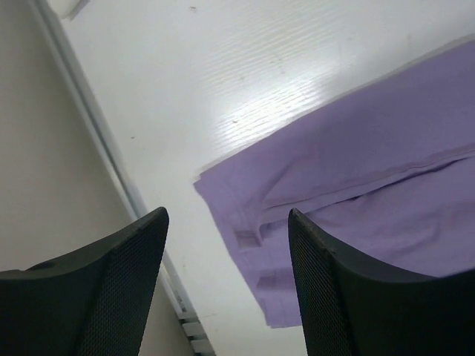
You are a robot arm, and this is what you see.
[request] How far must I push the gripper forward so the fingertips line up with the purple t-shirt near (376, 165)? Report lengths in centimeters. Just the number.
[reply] 10.1
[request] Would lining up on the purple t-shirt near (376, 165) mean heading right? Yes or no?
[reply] yes
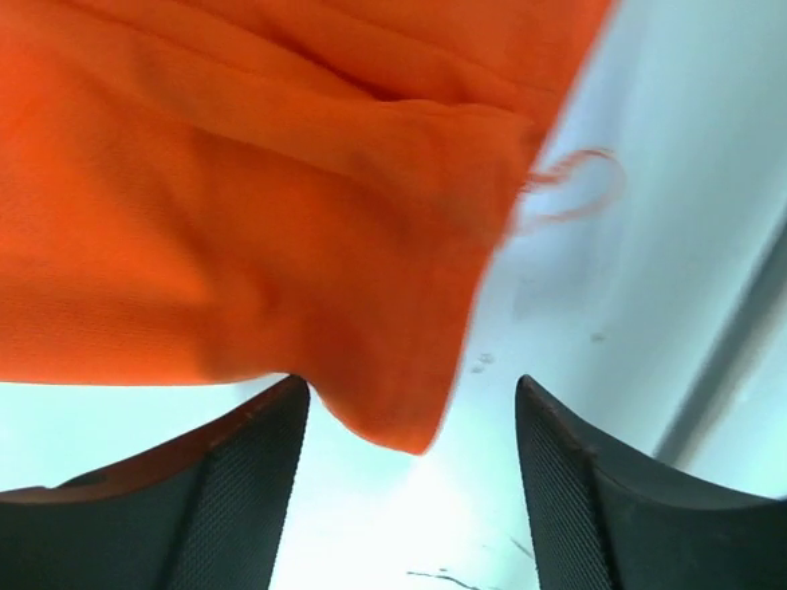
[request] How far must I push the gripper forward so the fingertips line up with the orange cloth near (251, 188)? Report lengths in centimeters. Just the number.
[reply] 2.8
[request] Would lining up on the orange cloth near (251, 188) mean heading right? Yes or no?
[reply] no
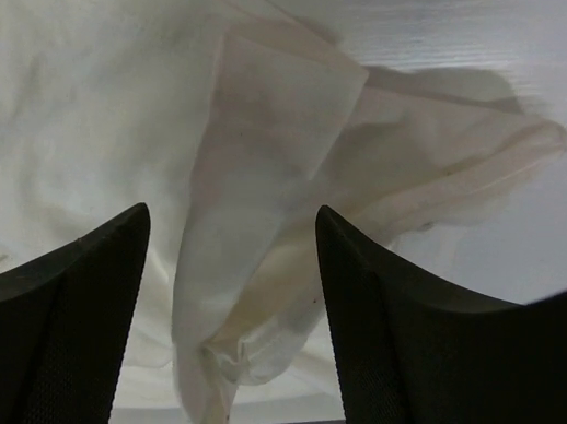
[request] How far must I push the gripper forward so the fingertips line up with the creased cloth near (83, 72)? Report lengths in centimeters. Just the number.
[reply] 3.4
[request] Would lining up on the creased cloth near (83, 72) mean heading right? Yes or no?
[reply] no
